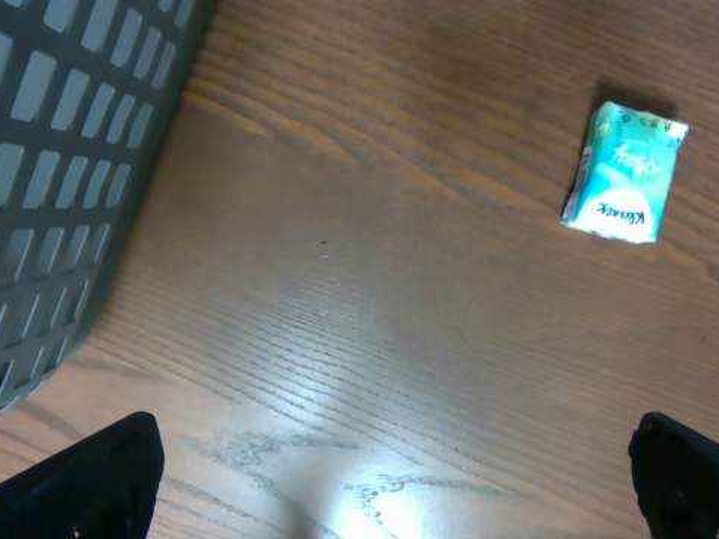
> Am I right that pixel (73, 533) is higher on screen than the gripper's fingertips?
No.
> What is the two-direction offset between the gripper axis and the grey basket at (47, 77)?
That's 13.0 cm to the left and 5.8 cm up.
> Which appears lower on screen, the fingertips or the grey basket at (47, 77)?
The fingertips are lower in the photo.
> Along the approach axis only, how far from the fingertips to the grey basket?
12.4 cm along the approach axis.
